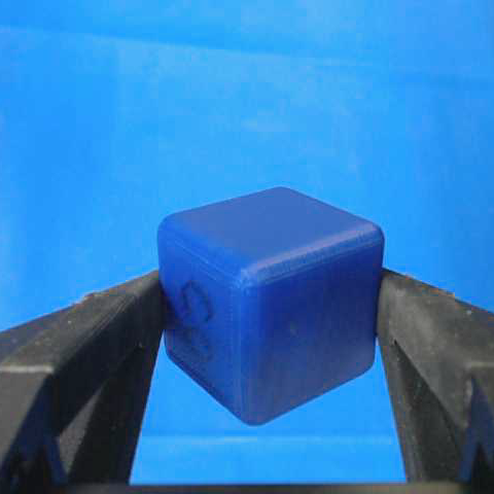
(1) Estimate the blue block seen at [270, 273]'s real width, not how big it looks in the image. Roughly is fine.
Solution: about 44mm
